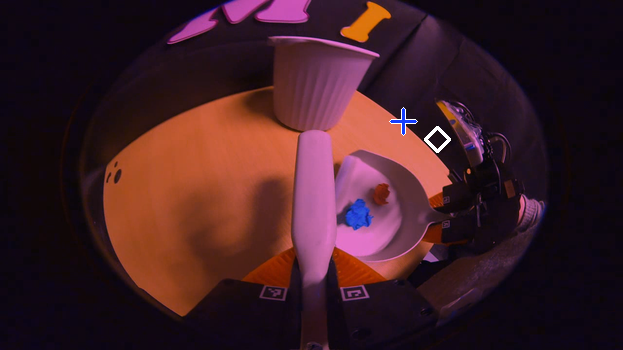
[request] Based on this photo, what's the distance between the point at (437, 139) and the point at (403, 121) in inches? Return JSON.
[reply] {"answer_in": 10.0}
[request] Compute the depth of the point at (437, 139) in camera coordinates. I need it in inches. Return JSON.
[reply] {"answer_in": 24.0}
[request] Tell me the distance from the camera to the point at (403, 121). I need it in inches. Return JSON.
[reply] {"answer_in": 23.9}
